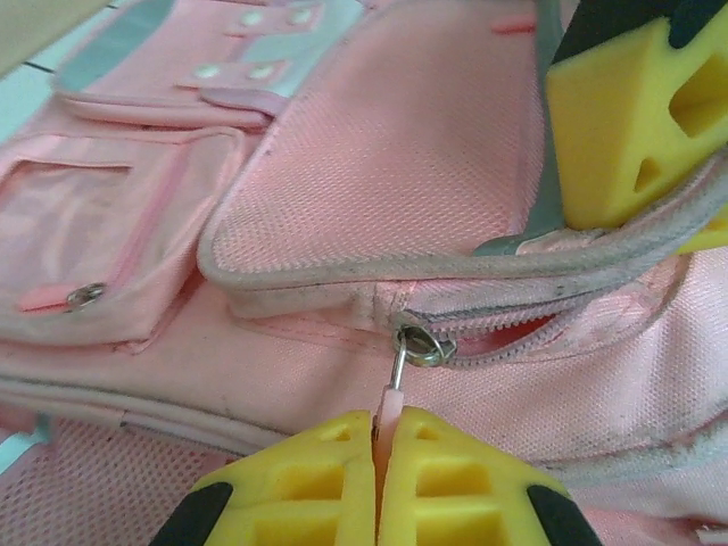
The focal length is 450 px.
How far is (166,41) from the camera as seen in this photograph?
265 mm

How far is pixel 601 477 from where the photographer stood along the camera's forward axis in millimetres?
96

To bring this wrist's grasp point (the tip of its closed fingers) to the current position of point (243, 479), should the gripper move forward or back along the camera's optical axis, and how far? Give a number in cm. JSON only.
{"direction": "back", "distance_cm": 2.8}

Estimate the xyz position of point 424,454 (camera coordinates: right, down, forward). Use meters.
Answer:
(0.010, 0.029, 0.073)

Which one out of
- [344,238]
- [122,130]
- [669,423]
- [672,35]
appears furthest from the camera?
[122,130]

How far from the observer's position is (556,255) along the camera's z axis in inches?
3.35

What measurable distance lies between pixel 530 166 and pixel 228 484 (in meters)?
0.113

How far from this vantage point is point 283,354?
0.415ft

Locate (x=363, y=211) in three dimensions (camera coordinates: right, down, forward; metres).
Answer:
(0.000, -0.018, 0.128)

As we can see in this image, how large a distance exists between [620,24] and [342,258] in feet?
0.237

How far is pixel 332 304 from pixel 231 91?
0.516 feet

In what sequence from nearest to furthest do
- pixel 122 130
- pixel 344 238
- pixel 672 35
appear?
pixel 672 35
pixel 344 238
pixel 122 130

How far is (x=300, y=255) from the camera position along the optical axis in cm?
11.9

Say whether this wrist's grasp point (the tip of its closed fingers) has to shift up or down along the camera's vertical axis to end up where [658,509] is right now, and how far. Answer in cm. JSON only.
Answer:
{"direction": "down", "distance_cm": 2.2}

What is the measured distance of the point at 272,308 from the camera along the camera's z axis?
11.8 cm

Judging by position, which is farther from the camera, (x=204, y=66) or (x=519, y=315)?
(x=204, y=66)

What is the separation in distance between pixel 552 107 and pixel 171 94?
0.656 feet

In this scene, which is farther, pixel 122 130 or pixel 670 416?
pixel 122 130

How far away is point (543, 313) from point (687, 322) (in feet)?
0.119

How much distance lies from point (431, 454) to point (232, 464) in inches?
1.25

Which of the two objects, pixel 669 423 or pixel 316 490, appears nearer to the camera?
pixel 316 490

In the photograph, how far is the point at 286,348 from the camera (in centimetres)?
12.7

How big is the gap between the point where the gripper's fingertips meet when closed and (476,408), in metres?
0.027

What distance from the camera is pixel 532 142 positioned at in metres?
0.139

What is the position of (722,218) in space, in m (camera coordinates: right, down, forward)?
(0.072, -0.011, 0.088)

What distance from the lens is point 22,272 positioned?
0.583 ft

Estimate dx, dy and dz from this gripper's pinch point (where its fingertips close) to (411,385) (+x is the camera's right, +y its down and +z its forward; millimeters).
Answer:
(10, -8, 14)
